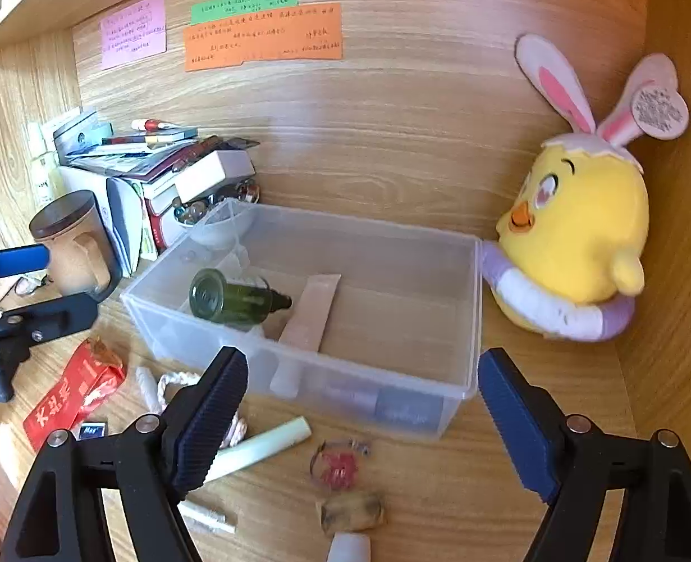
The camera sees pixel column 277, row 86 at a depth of 34.3 cm.
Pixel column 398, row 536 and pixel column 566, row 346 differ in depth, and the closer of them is pixel column 398, row 536.
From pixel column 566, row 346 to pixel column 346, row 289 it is 22.3 cm.
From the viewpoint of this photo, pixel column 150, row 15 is 30.3 cm away.
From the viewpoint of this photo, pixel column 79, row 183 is 31.0 cm away.
